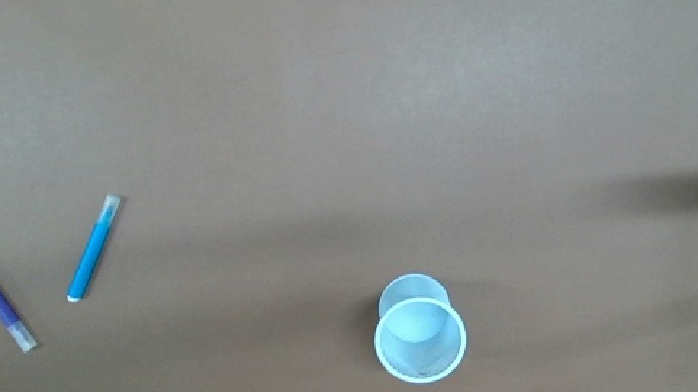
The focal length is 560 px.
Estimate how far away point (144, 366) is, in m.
0.663
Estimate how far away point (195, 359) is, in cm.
66.1
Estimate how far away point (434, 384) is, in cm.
66.1
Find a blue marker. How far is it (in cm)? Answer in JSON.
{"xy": [103, 225], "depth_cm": 63.6}
